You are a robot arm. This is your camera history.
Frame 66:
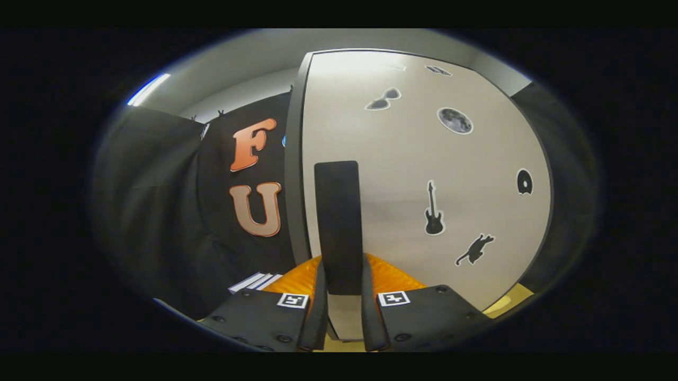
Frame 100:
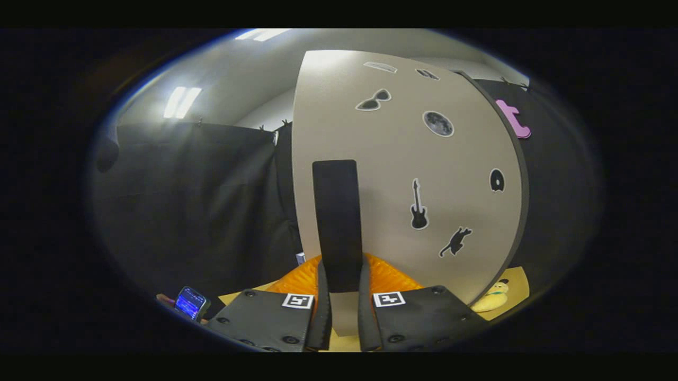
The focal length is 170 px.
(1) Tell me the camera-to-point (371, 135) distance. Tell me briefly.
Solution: 16.8 centimetres from the camera.
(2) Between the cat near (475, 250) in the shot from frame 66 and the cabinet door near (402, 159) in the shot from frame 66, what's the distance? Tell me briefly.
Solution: Straight line: 15.0 centimetres.
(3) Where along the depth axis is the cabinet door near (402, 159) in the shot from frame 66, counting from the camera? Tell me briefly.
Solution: Maybe 16.6 centimetres.
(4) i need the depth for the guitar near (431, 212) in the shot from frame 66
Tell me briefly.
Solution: Estimated at 16.0 centimetres.
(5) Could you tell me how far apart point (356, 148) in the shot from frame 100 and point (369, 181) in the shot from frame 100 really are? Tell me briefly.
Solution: Roughly 4.0 centimetres.
